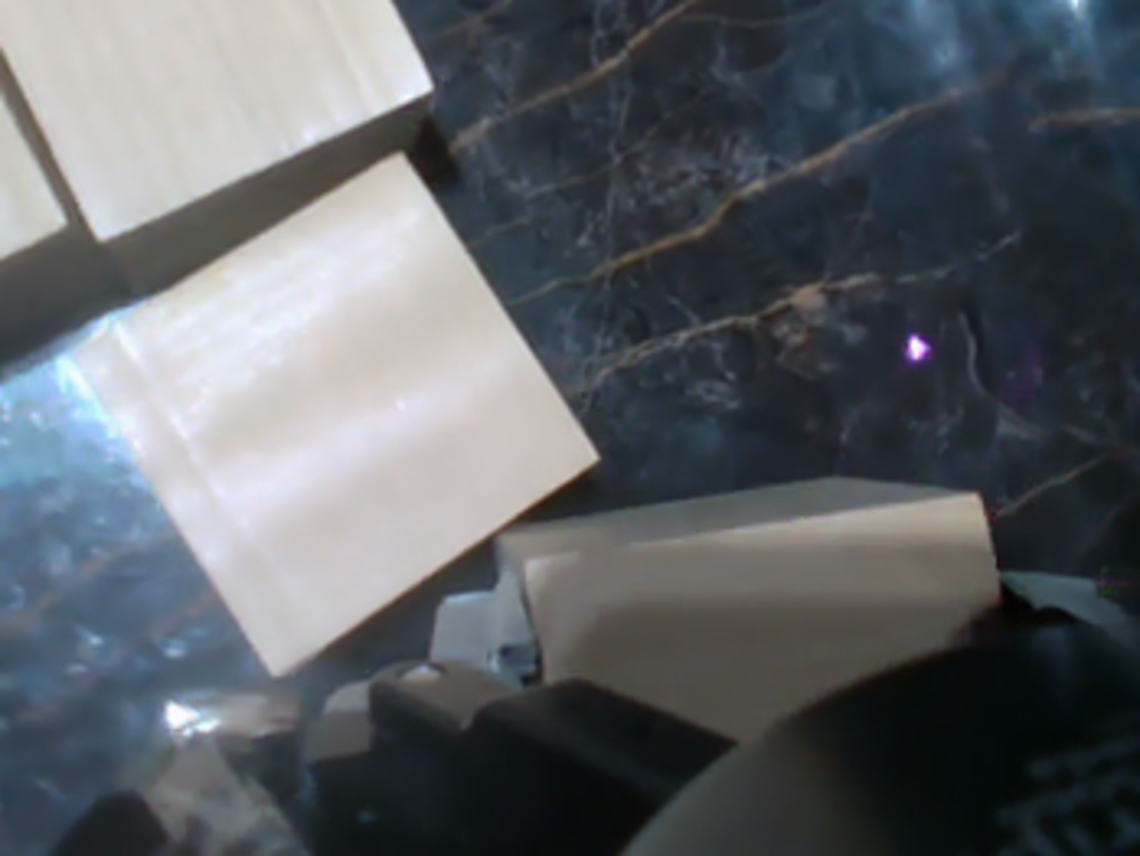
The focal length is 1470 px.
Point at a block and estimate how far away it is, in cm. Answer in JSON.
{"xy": [331, 400], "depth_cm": 22.8}
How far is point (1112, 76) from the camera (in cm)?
31.1
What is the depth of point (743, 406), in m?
0.29
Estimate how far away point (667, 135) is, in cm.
29.9
